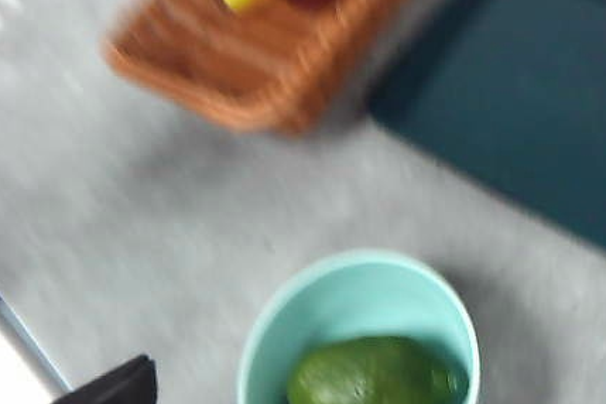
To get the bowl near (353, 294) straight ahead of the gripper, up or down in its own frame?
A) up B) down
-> B
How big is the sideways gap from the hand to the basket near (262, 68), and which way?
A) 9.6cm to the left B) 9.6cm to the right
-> A
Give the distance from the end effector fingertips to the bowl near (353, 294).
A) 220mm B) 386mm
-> A
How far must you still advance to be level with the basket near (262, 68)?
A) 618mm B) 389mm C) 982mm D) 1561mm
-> B
